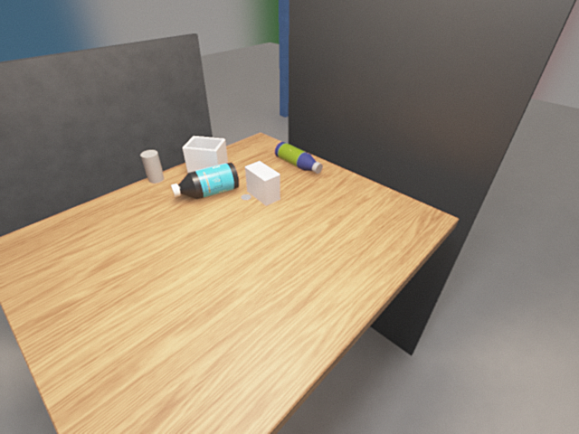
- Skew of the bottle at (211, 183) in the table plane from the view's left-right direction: 29 degrees
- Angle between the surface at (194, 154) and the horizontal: 89 degrees
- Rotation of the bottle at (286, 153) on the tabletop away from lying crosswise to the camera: 46 degrees
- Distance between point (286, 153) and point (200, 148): 10 inches
